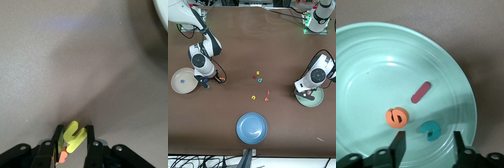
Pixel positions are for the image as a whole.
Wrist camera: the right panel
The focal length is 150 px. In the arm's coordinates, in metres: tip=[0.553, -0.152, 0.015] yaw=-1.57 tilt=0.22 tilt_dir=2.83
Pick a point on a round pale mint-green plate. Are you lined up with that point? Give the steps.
Round pale mint-green plate: pixel (350, 51)
Where the gripper would land: (430, 134)
Offset right in the picture ≈ -0.081 m
Offset up in the picture ≈ 0.096 m
Picture right, in the arm's axes = (cos(yaw), sin(yaw)) = (cos(-1.57), sin(-1.57)) = (0.001, -1.000)
Picture up, in the arm's axes = (-sin(yaw), cos(yaw)) = (1.000, 0.001)
Move = offset right × picture right + offset up × picture up = -0.081 × (0.001, -1.000) + 0.096 × (1.000, 0.001) = (0.096, 0.081) m
Goal = tip + move = (0.553, -0.152) + (0.096, 0.081) = (0.649, -0.071) m
Distance to move = √(0.096² + 0.081²) = 0.126 m
Lined up (within 0.02 m)? 0.126 ≥ 0.02, so no
